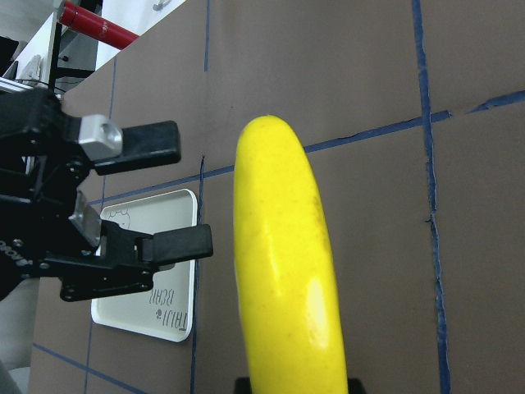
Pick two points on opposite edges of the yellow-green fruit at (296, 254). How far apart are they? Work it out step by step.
True span: about 3.8 cm
Endpoints: (235, 262), (331, 251)
Span in the image = sqrt((331 - 235)^2 + (262 - 251)^2) = 97 px
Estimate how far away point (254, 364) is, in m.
0.139
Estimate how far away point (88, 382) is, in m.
0.869
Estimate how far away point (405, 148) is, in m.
0.432
